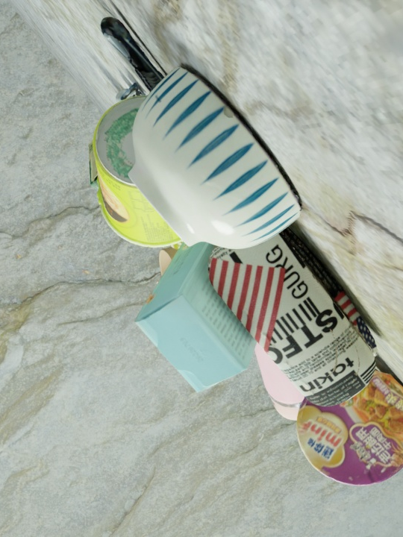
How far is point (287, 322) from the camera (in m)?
0.475
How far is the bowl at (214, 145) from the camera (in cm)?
41.5
